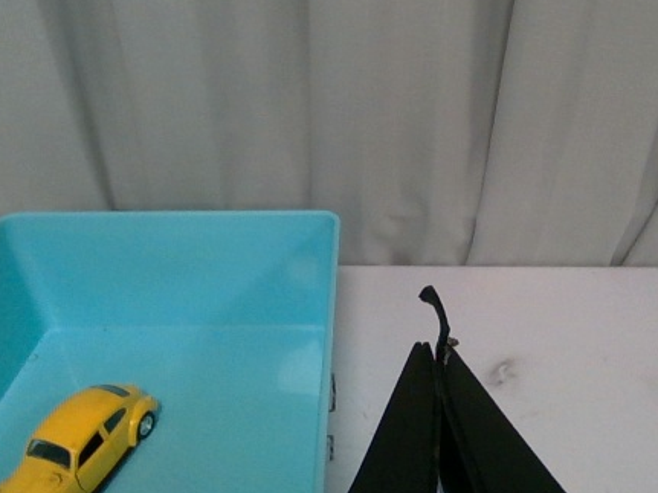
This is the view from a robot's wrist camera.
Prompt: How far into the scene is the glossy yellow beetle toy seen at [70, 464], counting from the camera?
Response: Close to 34.5 cm.

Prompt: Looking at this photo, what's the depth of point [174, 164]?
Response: It's about 48.5 cm away.

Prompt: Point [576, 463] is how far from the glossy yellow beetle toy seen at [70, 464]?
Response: That's roughly 29.9 cm.

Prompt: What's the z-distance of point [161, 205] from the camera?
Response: Maybe 51.3 cm.

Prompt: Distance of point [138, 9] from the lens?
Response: About 40.8 cm from the camera.

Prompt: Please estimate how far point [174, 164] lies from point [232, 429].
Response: Straight line: 20.9 cm.

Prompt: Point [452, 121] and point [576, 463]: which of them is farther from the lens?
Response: Point [452, 121] is the farther one.

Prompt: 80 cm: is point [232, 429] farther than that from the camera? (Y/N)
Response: N

